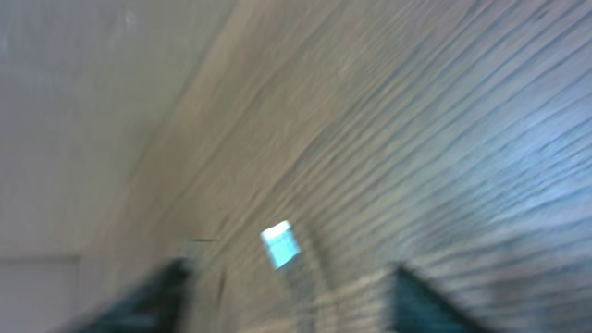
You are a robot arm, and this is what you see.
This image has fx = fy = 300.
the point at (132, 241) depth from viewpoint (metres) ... 0.59
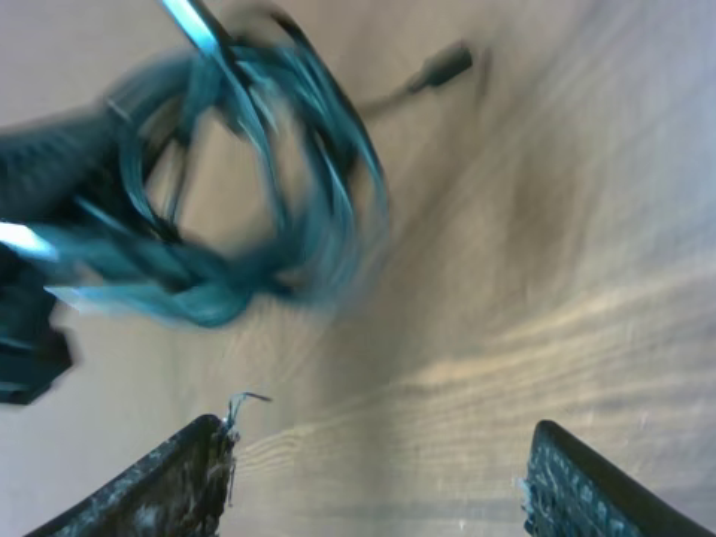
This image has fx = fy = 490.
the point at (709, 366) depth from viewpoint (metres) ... 0.15
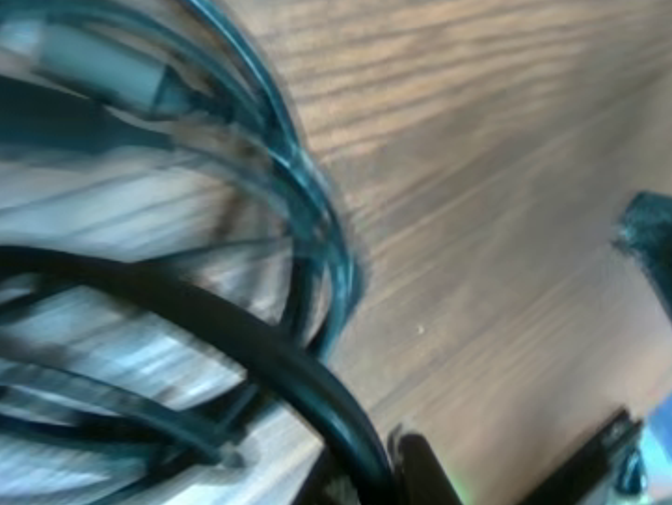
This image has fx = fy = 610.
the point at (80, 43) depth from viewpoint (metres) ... 0.12
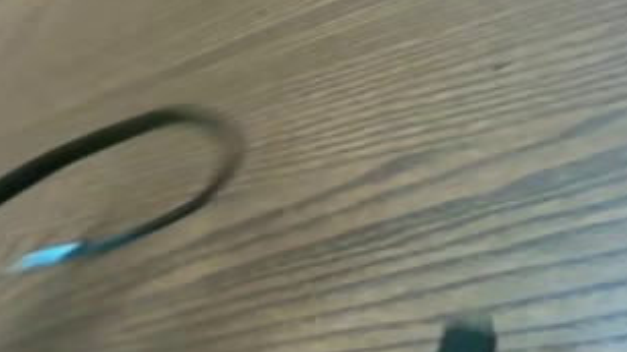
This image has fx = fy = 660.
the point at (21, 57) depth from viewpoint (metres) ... 0.51
